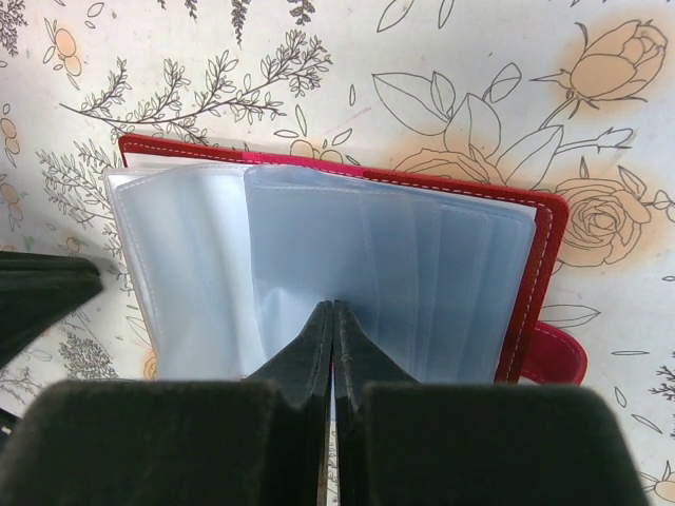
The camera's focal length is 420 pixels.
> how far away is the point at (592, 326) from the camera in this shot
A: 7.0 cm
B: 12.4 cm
B
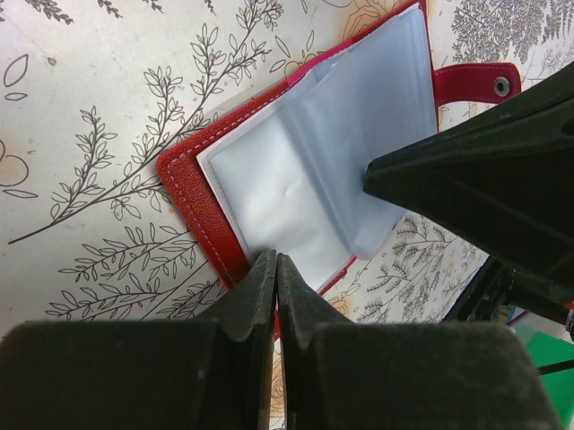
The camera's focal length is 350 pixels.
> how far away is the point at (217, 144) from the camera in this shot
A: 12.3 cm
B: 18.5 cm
A
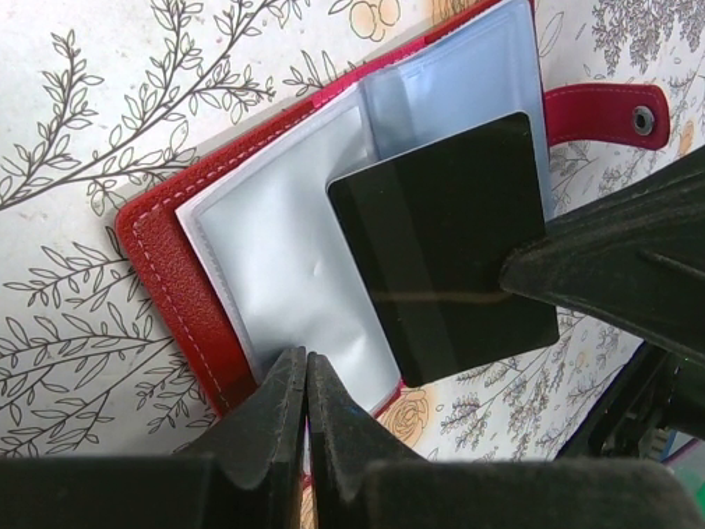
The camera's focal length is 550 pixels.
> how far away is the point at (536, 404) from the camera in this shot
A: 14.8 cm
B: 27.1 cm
B
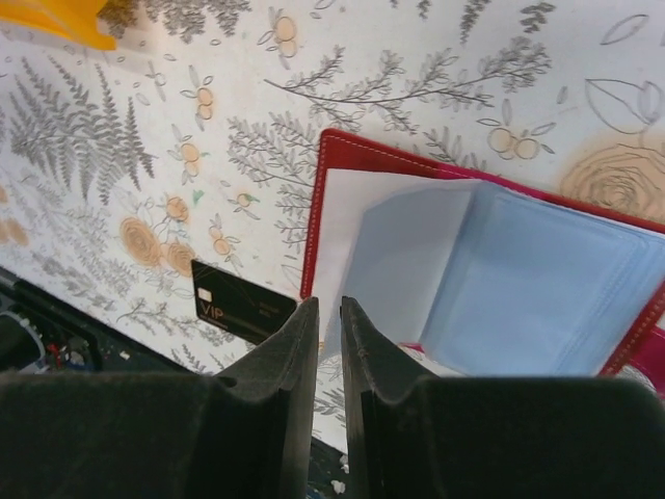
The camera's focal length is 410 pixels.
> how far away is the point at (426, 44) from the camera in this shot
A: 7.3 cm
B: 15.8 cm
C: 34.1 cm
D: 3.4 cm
B
